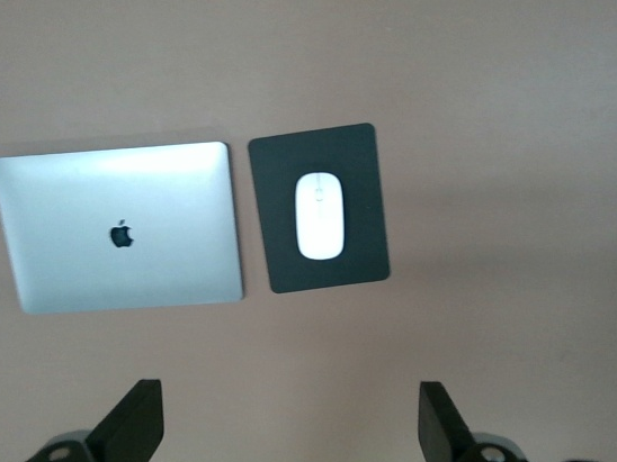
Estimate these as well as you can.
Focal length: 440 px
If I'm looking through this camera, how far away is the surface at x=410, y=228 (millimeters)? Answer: 578 millimeters
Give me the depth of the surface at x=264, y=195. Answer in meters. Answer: 0.571 meters
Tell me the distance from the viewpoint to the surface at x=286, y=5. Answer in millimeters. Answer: 530 millimeters
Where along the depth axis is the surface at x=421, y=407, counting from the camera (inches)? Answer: 5.8 inches
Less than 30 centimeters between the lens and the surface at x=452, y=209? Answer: Nope
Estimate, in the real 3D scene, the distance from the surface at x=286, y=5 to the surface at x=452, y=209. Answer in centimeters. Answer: 32.9 centimeters
